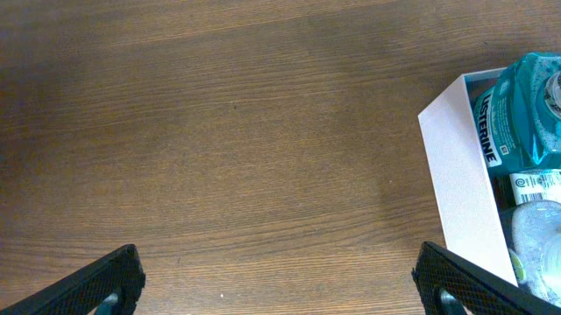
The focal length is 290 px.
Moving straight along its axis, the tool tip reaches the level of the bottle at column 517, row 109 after 105 millimeters.
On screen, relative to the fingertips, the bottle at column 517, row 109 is higher.
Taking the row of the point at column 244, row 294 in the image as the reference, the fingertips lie above it.
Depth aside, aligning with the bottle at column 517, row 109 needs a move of 152 millimeters right and 21 millimeters up.
